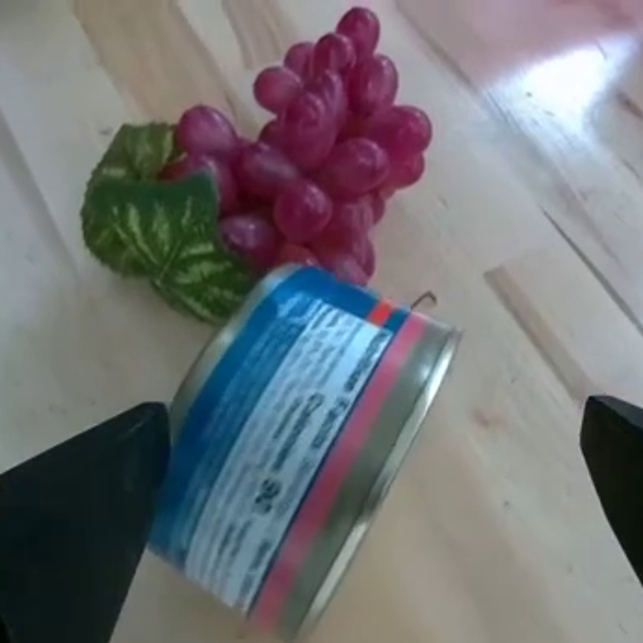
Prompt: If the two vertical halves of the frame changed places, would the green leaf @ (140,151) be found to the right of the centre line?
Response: yes

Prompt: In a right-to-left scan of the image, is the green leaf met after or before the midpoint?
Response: after

